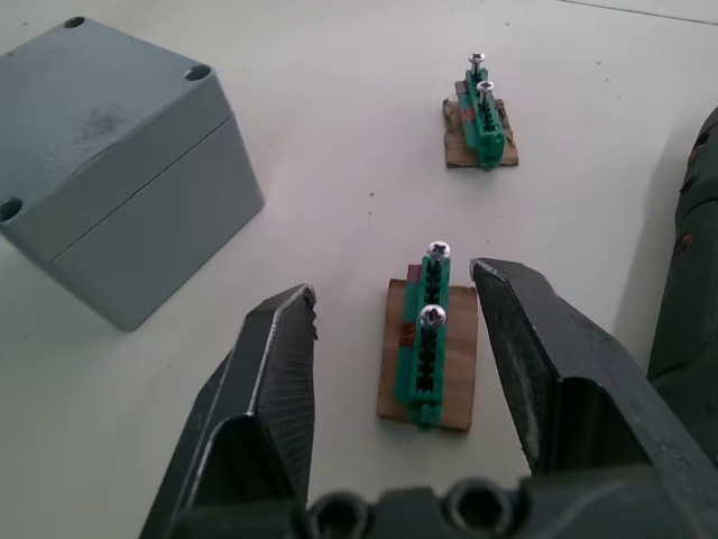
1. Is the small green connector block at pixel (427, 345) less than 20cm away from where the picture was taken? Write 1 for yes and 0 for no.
1
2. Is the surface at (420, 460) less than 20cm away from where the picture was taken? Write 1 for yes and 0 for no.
1
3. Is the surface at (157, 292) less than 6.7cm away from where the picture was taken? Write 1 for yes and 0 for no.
0
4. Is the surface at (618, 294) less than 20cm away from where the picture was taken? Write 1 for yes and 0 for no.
1
